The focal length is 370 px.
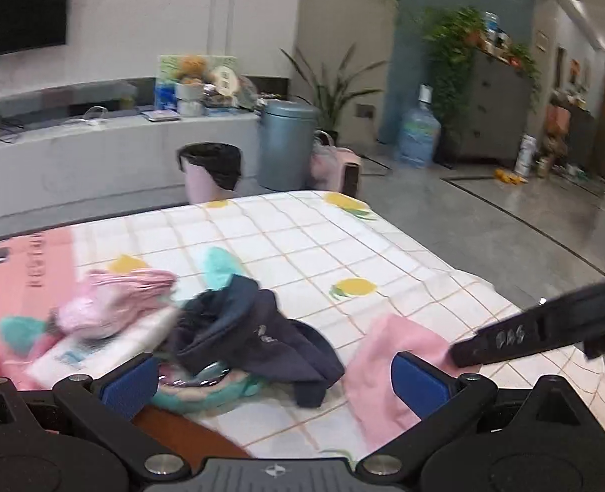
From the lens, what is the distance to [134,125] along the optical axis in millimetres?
1406

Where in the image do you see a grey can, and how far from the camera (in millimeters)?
(286, 144), 1629 millimeters

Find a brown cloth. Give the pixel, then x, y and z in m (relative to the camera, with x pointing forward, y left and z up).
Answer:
[193, 433], at (0.204, 0.066, -0.116)

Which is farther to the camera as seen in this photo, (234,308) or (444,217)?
(444,217)

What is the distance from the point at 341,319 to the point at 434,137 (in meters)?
2.416

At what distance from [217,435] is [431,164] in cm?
277.0

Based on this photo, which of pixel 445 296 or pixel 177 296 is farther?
pixel 445 296

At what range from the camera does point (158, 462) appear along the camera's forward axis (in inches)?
2.23

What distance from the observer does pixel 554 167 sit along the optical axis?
3922 millimetres

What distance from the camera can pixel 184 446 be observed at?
0.637 ft

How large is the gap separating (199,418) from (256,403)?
40 mm

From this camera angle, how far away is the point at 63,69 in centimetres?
128.9

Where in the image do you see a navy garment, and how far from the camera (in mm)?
[253, 339], 233 mm

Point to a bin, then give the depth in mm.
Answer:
[211, 176], 1321 mm

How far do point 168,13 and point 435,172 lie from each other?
1946mm

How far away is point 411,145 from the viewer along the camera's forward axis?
2.464m

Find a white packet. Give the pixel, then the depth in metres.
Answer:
(94, 354), 0.197 metres

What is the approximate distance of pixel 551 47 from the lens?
3.352 meters

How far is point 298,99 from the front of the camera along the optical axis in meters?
2.033

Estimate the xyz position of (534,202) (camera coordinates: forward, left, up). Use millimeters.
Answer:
(2399, -1744, 348)

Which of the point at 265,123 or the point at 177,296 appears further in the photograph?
the point at 265,123

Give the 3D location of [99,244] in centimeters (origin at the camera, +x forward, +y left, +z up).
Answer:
(36.9, 22.4, 0.4)
